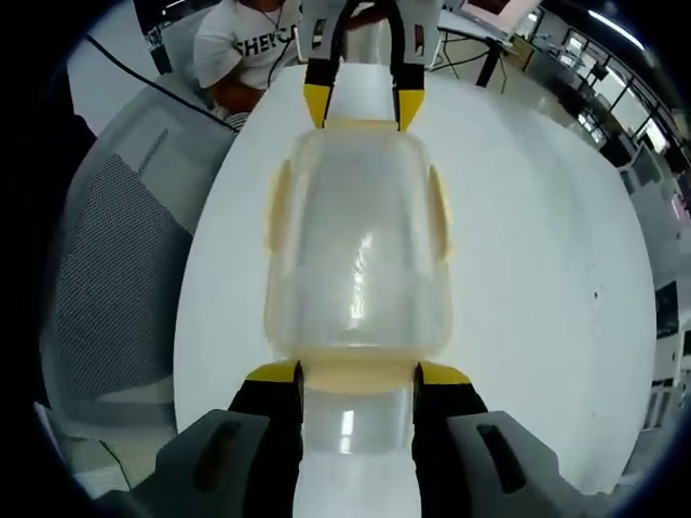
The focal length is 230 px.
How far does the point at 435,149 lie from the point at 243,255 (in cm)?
27.6

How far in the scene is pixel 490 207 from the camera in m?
0.245

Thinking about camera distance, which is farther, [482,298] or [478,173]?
[478,173]

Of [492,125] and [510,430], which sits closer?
[510,430]

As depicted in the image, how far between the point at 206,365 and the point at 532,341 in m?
0.357

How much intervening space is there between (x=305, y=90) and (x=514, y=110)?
51.3 cm

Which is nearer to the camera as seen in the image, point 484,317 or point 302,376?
point 302,376

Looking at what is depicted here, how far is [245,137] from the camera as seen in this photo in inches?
11.06

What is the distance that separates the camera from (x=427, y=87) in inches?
13.26

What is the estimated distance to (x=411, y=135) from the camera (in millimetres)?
267

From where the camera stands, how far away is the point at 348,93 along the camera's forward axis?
1.042 ft

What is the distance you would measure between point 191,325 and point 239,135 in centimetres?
28.0

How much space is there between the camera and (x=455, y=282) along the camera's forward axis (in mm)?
214

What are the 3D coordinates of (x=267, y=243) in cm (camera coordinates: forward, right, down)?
(22.4, -9.0, -2.0)

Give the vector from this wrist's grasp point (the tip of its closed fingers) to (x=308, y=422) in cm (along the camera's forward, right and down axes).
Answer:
(4.2, -5.3, 9.1)

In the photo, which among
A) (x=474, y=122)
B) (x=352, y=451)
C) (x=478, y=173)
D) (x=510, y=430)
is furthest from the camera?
(x=474, y=122)

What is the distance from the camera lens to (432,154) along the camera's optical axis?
270 mm

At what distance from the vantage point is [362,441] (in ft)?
0.539

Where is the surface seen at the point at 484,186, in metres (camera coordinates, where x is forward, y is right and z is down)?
(0.256, 0.172, -0.101)

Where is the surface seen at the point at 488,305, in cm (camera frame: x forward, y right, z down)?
(20.7, 14.0, 4.5)

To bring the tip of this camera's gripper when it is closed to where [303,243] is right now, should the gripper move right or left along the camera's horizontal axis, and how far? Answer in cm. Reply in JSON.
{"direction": "left", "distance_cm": 5.3}

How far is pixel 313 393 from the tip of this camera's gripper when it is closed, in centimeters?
9.4

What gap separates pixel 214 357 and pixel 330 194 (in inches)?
7.84

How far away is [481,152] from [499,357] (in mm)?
282

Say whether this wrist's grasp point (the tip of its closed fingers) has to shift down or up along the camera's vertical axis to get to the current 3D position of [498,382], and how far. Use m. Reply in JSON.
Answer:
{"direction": "down", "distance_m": 0.070}

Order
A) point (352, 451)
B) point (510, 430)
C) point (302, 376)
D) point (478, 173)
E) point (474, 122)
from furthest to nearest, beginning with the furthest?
point (474, 122), point (478, 173), point (352, 451), point (302, 376), point (510, 430)

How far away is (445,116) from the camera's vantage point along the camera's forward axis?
0.304 m
